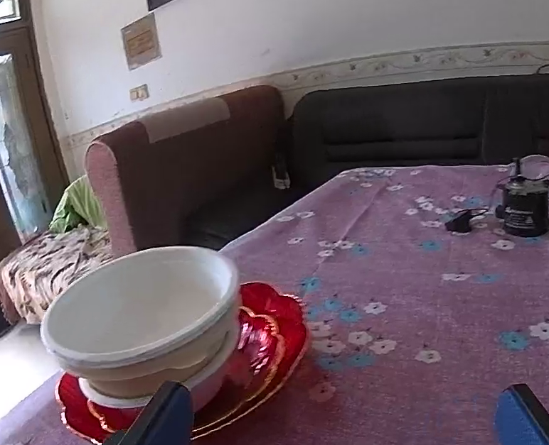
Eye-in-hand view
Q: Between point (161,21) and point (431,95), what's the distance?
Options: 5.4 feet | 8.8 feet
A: 5.4 feet
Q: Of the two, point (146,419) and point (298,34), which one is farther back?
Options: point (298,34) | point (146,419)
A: point (298,34)
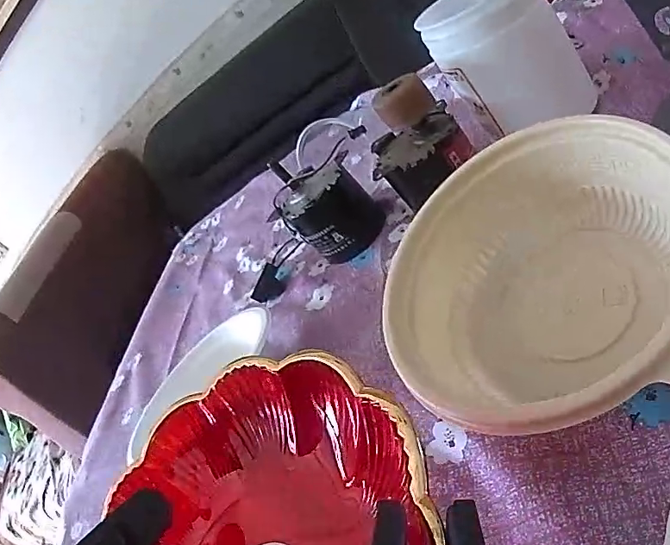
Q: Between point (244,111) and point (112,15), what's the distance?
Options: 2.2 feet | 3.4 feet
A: 2.2 feet
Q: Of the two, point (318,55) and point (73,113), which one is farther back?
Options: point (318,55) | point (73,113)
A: point (73,113)
